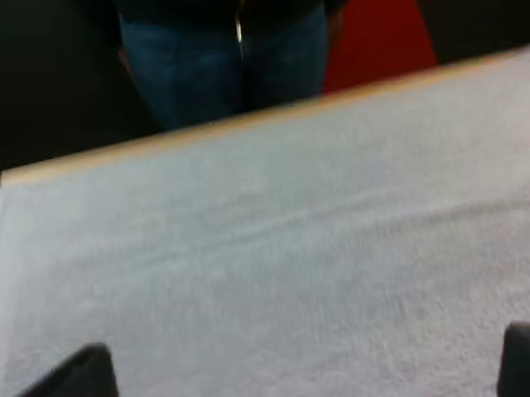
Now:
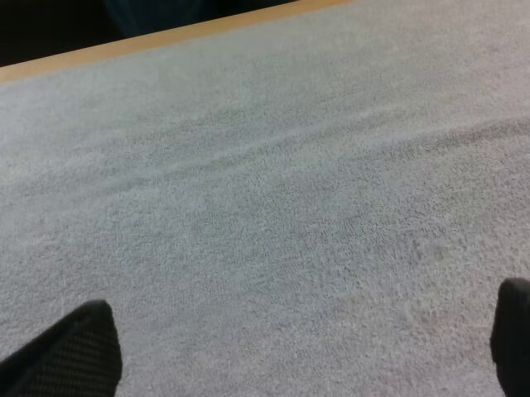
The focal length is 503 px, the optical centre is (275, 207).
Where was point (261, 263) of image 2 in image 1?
[271, 322]
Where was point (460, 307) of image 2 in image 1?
[435, 359]
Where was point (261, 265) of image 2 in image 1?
[271, 325]
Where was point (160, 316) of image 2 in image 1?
[186, 366]
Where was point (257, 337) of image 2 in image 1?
[265, 384]
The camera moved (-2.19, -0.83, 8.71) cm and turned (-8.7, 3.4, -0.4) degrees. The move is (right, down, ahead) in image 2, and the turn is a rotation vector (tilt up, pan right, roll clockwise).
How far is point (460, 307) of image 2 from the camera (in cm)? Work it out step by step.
In image 1: (435, 359)
Lens distortion: small
With the camera's turn undone = (435, 359) rotated by (8.7, -3.4, 0.4) degrees = (397, 278)
Shift in x = 397 - 460 = -63 px
Pixels from centre = 397 - 275 = 122 px
Depth = (focal length · move right - pixels from centre · move ahead) / shift = (503 · (-2.19) - 122 · 8.71) / (-63) = (-1101.57 - 1062.62) / (-63) = -2164.19 / (-63) = 34.4 cm
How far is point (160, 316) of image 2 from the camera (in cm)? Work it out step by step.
In image 1: (186, 366)
Lens distortion: small
With the camera's turn undone = (186, 366) rotated by (8.7, -3.4, 0.4) degrees = (158, 286)
Shift in y = 286 - 316 = -30 px
Pixels from centre = 286 - 207 = 79 px
Depth = (focal length · move down - pixels from centre · move ahead) / shift = (503 · (-0.83) - 79 · 8.71) / (-30) = (-417.49 - 688.09) / (-30) = -1105.58 / (-30) = 36.9 cm
